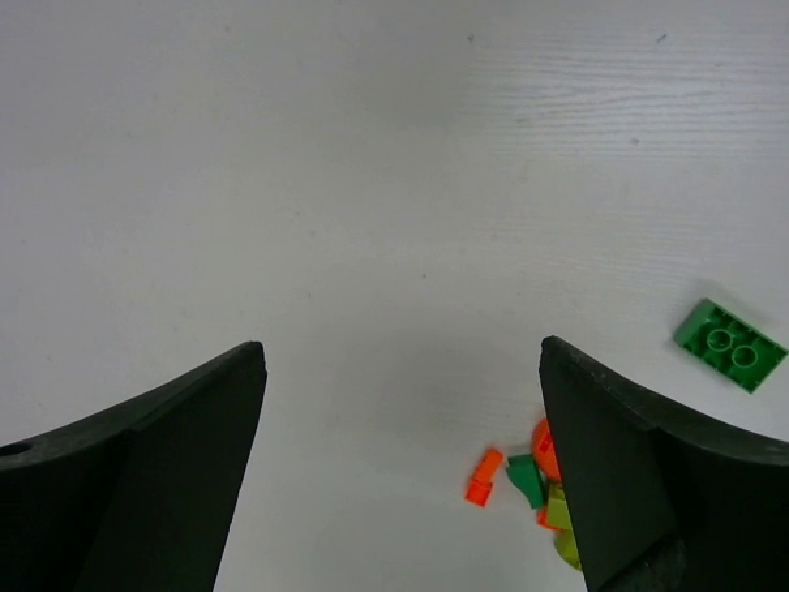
Are my fingertips within 20 inches of the green lego at (725, 343)? (yes/no) Answer: Yes
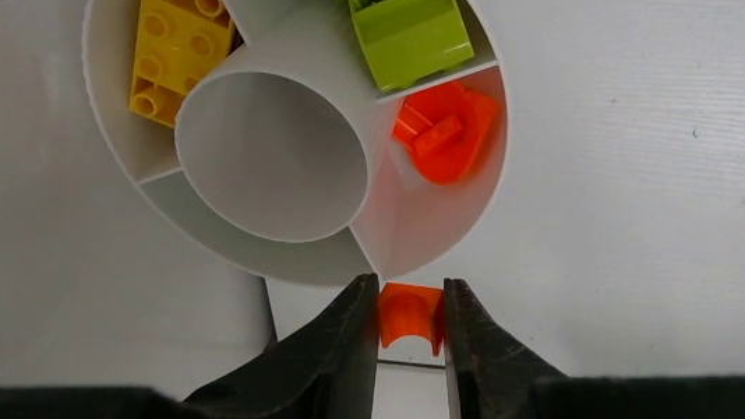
Are my fingertips within 3 inches of the orange lego at (186, 30)? (yes/no) Answer: No
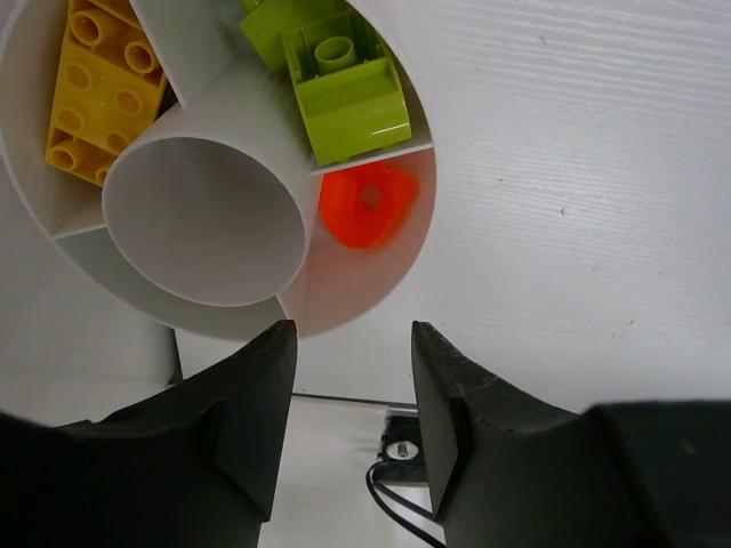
Are my fingertips within 5.5 inches of the orange lego at (110, 82)? (yes/no) Answer: Yes
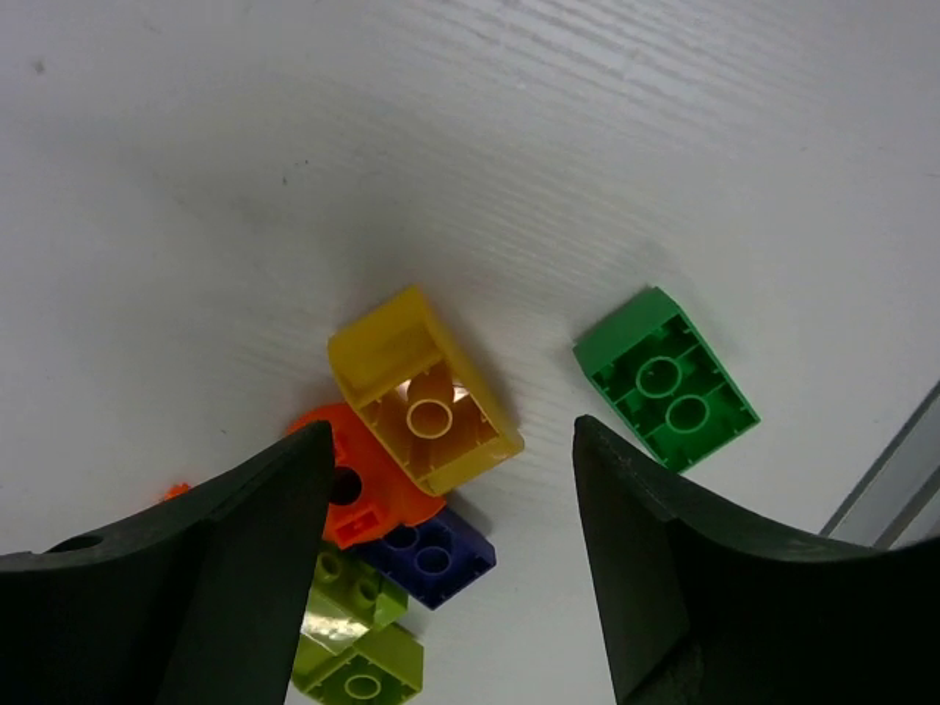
Are my fingertips within 3.3 inches of the green lego at (648, 360)? (yes/no) Answer: Yes
